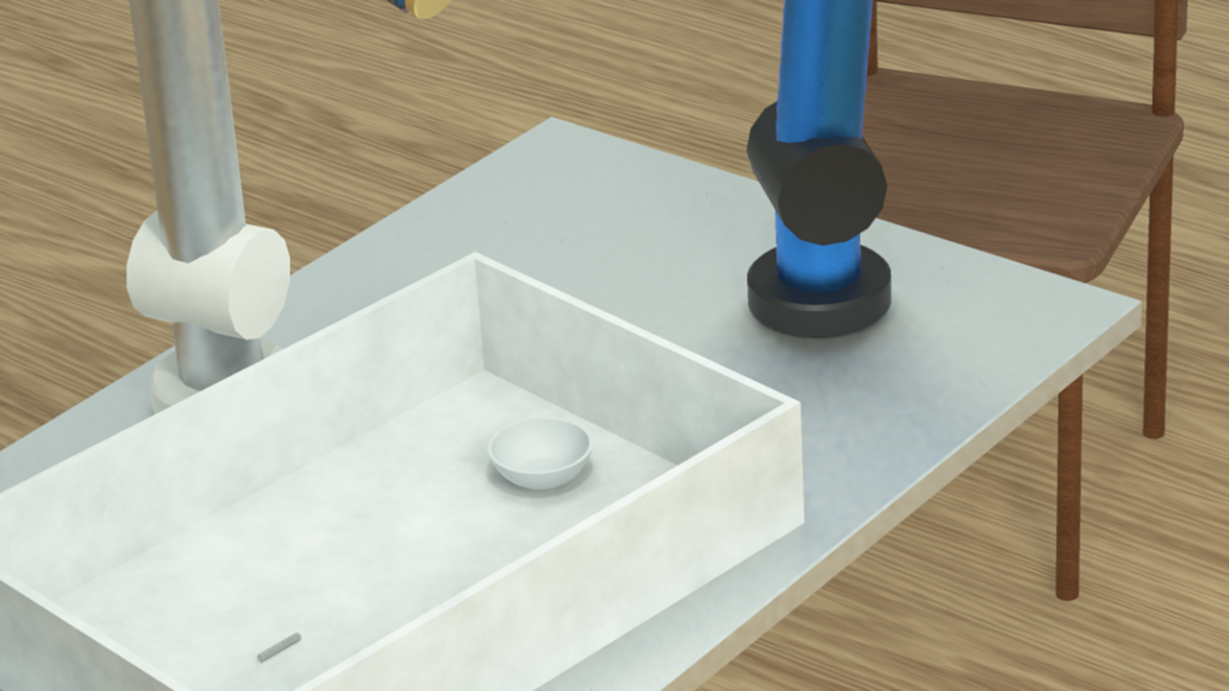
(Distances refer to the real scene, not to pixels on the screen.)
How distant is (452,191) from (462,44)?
2056 millimetres

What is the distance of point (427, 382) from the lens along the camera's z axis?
3094 millimetres

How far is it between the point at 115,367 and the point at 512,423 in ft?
5.80

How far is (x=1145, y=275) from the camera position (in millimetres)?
4725

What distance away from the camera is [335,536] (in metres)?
2.92

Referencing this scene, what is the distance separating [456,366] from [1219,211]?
203.5 centimetres

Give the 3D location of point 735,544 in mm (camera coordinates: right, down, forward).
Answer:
(101, 165, 2844)

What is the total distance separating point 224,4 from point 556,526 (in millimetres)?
2909

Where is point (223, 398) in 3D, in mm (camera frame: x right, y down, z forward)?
(-333, 45, 2919)

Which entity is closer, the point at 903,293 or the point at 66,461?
the point at 66,461

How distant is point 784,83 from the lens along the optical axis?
308.7 centimetres

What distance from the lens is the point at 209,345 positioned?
3.05 m

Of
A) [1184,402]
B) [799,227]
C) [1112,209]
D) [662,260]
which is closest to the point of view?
[799,227]

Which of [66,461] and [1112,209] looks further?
[1112,209]

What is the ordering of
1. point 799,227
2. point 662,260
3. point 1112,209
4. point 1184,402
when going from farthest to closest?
point 1184,402
point 1112,209
point 662,260
point 799,227

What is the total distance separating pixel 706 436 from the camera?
293.9 centimetres

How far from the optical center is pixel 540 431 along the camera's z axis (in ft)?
9.86

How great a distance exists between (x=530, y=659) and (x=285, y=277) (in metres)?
0.53

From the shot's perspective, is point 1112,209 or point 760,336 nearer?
point 760,336

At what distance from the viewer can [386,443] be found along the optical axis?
9.981ft

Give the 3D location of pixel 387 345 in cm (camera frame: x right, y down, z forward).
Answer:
(-20.2, 0.0, 304.1)

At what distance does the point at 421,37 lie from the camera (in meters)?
5.51

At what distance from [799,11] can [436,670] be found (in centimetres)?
74.9
